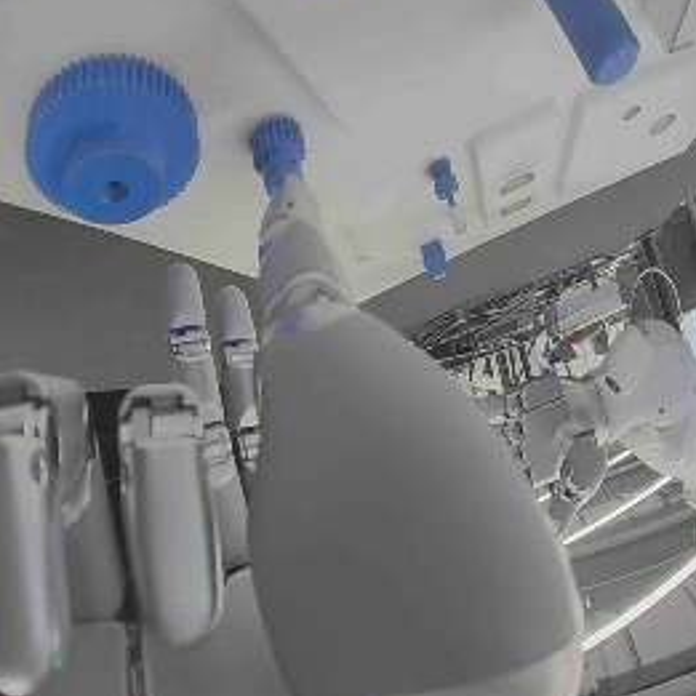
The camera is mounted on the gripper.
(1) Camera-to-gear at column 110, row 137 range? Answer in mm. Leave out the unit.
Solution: 88
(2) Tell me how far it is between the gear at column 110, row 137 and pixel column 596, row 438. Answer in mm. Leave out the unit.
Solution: 413
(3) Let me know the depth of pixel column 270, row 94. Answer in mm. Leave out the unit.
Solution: 118
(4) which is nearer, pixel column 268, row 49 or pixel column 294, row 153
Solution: pixel column 268, row 49
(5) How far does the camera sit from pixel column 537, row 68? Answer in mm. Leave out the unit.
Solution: 136
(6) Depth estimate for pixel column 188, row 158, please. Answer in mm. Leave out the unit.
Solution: 115
